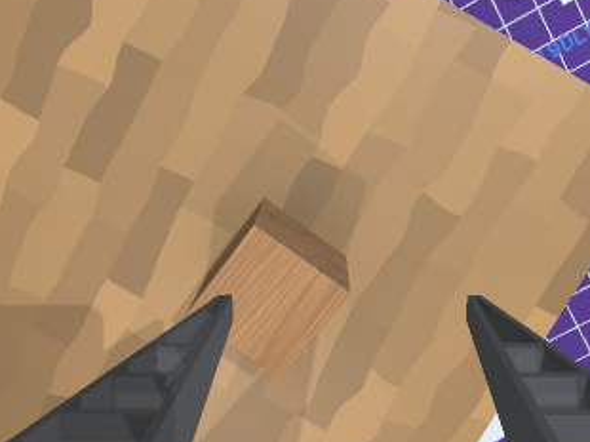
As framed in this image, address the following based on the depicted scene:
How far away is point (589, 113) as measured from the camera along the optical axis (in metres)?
0.26

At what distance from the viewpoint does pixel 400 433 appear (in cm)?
30.2

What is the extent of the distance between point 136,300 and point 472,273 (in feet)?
0.46

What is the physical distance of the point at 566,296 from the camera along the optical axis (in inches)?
11.13

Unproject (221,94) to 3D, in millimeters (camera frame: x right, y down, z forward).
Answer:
(-28, -49, 267)

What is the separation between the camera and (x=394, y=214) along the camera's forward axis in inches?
10.90

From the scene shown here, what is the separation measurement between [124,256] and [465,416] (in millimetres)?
161

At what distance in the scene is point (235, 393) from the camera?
30.0 centimetres

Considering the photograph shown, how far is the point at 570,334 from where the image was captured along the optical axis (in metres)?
0.29

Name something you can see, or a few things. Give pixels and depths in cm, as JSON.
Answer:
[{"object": "block", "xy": [276, 286], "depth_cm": 24.3}]

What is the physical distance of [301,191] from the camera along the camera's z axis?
0.28 meters

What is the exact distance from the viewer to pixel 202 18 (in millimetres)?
260

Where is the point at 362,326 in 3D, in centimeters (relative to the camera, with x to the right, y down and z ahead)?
(2.9, 4.5, 29.0)
